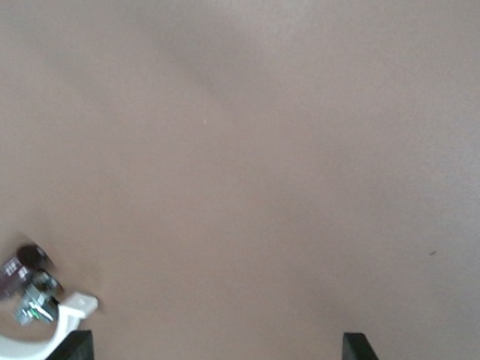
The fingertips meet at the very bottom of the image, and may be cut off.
**Question:** The gripper needs to line up with the white curved clip; what side-to-side move does that take (metres)? No need to be exact. Answer in JSON. Positive means left.
**Answer:** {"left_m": 0.24}

**Question:** how much further does the gripper need to advance to be level with the white curved clip
[metres] No need to be exact. Answer in JSON.
**Answer:** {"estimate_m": 0.26}

